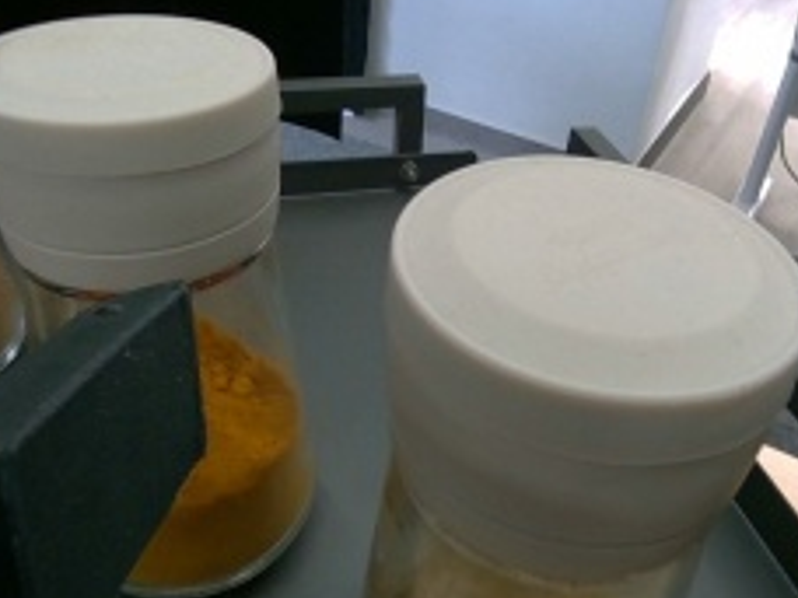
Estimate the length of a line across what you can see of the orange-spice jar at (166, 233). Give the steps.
Actual span ≈ 13.6 cm
Edge pixels: (90, 19), (279, 550)
Span in pixels = √((279 − 90)² + (550 − 19)²) = 564 px
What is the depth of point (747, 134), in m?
2.14
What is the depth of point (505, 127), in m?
1.86
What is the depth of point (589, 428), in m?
0.08
